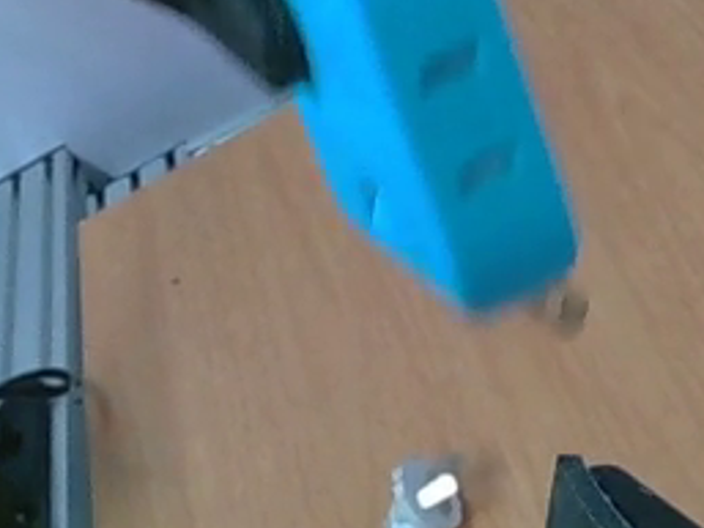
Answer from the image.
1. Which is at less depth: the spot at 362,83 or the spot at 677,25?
spot at 362,83
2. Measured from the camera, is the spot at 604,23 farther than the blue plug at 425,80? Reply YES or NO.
YES
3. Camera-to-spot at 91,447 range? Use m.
0.592
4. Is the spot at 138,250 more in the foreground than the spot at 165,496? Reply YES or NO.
NO
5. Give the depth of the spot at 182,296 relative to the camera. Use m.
0.630
